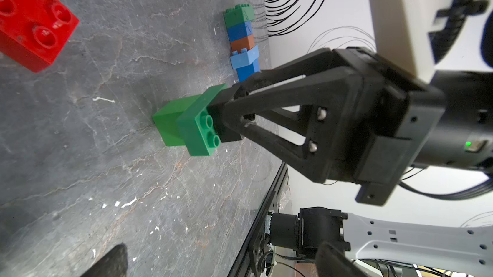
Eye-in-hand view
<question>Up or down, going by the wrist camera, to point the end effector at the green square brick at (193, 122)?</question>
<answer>Direction: up.</answer>
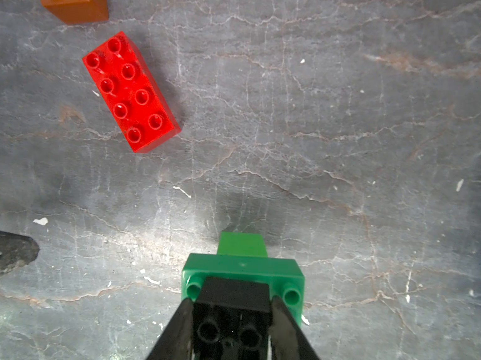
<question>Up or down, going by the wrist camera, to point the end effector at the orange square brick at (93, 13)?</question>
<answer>Direction: up.</answer>
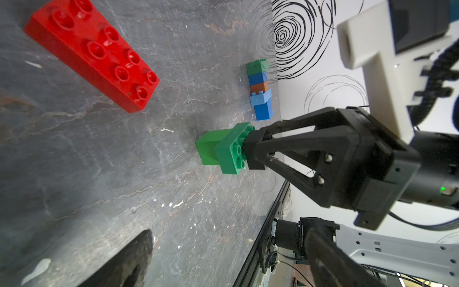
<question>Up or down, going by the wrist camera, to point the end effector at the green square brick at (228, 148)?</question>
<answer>Direction: up.</answer>
